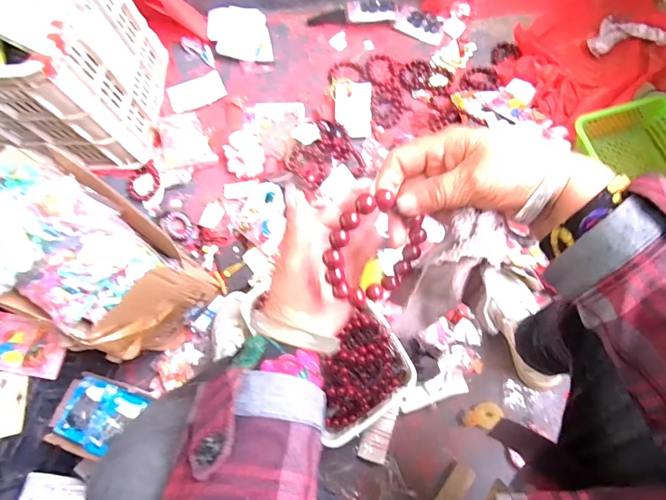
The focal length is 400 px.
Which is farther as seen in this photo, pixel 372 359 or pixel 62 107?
pixel 62 107

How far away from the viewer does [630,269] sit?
23.5cm

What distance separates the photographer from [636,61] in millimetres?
913

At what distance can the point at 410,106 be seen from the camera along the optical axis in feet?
3.050

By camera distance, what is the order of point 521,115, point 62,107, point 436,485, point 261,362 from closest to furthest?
point 261,362 < point 436,485 < point 62,107 < point 521,115

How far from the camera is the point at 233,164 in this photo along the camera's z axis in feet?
2.956

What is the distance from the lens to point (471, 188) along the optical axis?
9.99 inches

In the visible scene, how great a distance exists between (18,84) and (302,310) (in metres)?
0.681

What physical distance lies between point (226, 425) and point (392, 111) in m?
0.818

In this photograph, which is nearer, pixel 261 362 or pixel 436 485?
pixel 261 362

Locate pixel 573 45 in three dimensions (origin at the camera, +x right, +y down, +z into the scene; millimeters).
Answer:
(603, -511, 945)

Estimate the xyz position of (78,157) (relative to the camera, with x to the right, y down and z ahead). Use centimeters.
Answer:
(-53.8, -19.7, 91.6)

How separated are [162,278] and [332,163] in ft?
1.314

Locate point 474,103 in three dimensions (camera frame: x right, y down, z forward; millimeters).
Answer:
(327, -336, 888)

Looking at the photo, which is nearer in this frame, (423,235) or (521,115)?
(423,235)

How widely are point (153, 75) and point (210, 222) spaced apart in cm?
40.3

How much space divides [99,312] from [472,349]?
61.5 cm

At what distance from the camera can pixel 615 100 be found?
0.878 m

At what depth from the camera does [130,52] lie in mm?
905

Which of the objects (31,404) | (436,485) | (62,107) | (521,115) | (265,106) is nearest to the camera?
(31,404)

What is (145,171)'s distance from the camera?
3.038 ft

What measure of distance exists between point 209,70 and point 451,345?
0.862 meters

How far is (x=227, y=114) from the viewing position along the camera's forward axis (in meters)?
0.974
